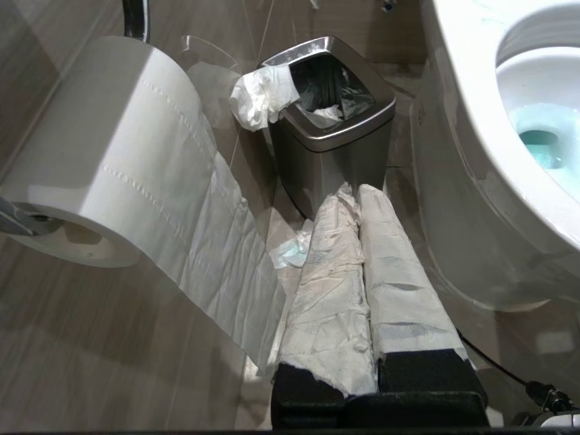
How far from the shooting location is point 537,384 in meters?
0.524

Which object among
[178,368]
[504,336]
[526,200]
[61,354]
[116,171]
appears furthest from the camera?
[504,336]

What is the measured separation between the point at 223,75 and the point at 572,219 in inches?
18.27

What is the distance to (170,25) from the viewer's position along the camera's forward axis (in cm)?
40.9

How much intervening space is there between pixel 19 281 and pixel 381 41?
1.048 m

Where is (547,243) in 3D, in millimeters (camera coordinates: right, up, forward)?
(253, -26, 365)

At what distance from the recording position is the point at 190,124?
22.8 cm

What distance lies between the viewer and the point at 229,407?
2.175 ft

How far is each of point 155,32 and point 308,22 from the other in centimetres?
76.4

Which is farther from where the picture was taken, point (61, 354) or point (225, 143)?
point (225, 143)

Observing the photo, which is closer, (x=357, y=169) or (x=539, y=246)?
(x=539, y=246)

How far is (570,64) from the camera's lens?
561 mm

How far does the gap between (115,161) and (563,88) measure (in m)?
0.670

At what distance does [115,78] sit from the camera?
0.199 meters

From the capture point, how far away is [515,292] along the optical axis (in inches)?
24.35

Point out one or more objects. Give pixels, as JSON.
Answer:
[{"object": "bin", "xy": [331, 121]}]

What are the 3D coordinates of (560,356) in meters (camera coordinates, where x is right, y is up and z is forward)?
(0.481, -0.247, 0.653)

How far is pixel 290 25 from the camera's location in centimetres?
94.3
